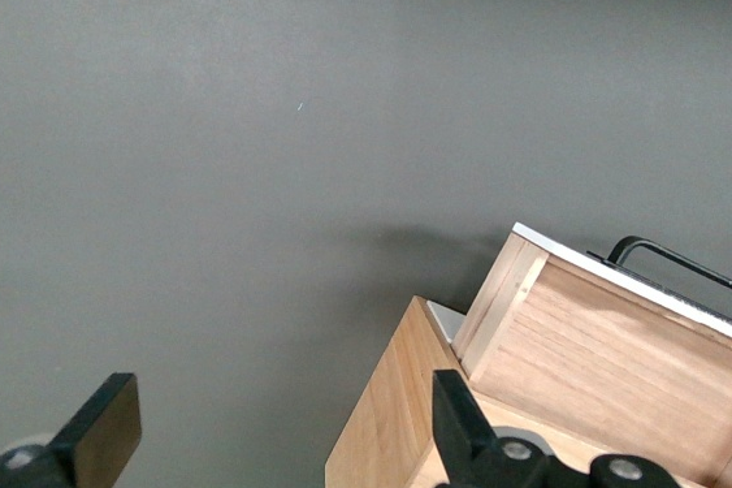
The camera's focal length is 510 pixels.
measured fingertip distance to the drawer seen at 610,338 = 0.422 meters
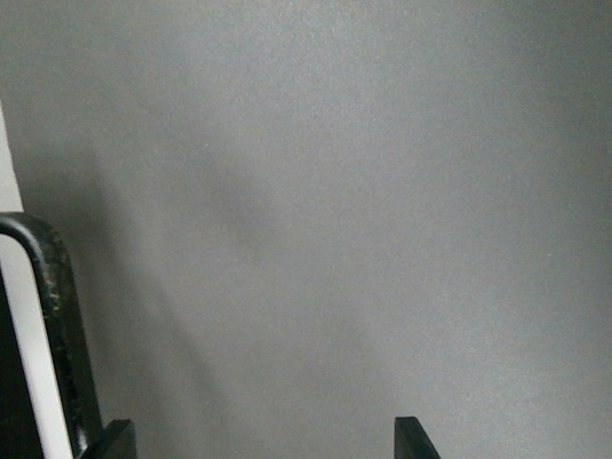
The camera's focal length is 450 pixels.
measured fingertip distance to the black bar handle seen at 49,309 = 0.090 meters
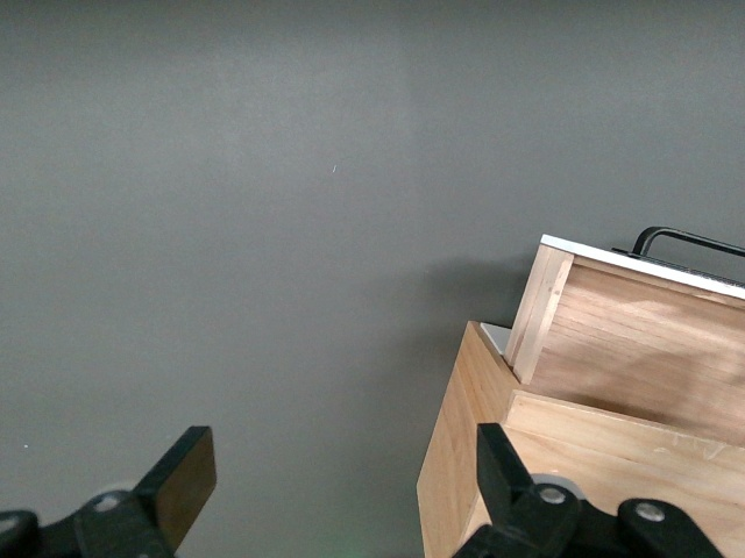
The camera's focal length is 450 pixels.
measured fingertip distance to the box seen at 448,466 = 0.389 meters
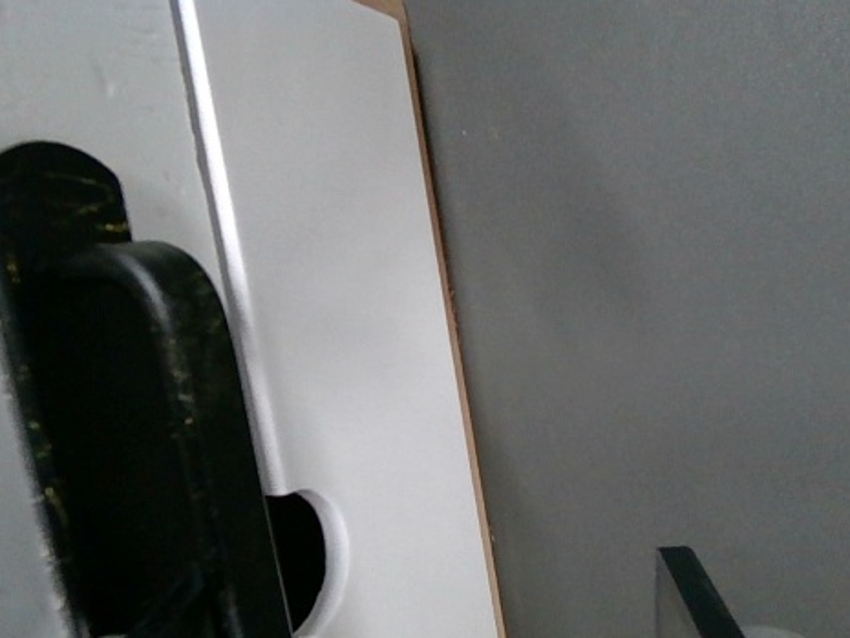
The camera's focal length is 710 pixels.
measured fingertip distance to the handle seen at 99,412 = 0.086 meters
